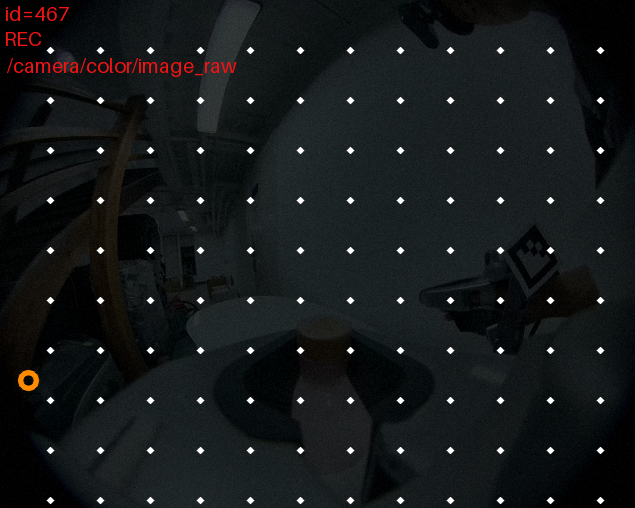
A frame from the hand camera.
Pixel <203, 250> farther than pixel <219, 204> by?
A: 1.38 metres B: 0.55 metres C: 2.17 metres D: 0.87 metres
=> B
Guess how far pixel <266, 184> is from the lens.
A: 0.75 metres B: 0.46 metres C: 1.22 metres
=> C
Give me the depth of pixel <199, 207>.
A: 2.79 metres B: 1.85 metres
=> A
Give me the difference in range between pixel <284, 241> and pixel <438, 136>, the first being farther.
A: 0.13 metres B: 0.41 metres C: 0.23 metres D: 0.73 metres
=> D
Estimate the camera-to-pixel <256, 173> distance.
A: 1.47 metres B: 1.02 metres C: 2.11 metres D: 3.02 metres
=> A
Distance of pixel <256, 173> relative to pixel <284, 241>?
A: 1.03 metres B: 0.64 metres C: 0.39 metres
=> A
